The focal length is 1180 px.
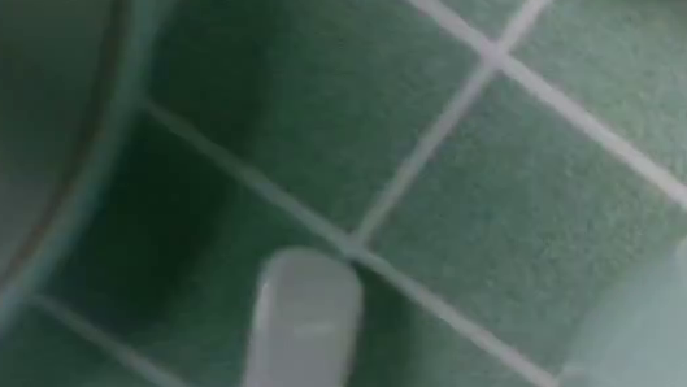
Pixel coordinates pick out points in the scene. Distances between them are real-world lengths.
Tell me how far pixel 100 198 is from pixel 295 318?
0.040 m

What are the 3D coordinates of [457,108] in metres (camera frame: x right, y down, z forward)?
(0.018, -0.014, 0.195)

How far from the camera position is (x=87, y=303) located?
0.652 ft

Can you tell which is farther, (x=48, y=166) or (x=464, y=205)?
(x=464, y=205)

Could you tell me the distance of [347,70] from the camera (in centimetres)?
19.1

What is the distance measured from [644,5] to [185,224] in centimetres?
8.1

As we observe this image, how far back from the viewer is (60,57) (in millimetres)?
170

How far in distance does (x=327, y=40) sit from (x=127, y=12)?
35 millimetres

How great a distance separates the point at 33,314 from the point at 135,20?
5.9 centimetres

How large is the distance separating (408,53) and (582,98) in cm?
2.9

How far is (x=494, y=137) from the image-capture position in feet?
0.648

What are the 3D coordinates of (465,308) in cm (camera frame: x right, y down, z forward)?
(2.1, 2.0, 20.7)

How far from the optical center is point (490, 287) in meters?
0.206

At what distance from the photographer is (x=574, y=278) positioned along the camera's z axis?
0.207 meters

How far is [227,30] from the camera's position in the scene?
187 millimetres

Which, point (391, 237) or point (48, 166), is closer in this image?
point (48, 166)

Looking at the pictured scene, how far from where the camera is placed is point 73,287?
0.648 feet

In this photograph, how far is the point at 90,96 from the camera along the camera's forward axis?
172mm

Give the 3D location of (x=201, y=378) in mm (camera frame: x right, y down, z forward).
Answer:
(-25, 33, 205)

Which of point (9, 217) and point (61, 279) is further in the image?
point (61, 279)
